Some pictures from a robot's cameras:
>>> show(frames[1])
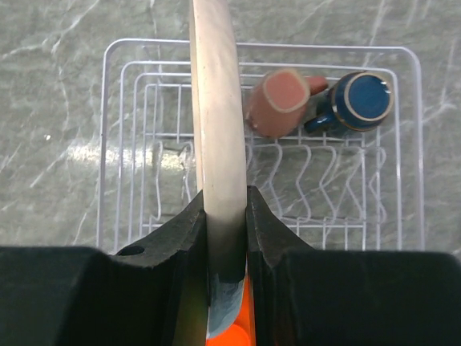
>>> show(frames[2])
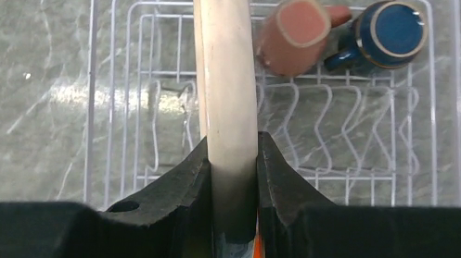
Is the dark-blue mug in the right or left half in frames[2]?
Right.

